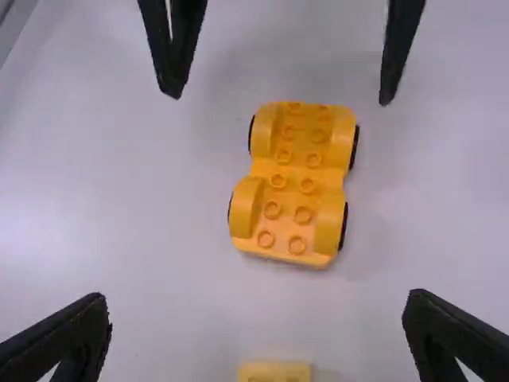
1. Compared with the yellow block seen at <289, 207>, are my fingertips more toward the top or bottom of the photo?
The fingertips are nearer the bottom of the photo than the yellow block seen at <289, 207>.
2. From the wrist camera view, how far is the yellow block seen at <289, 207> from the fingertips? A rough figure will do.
From the fingertips, the distance to the yellow block seen at <289, 207> comes to 72 millimetres.
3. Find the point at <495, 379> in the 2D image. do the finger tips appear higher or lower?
In the 2D image, the finger tips appear higher than the point at <495, 379>.
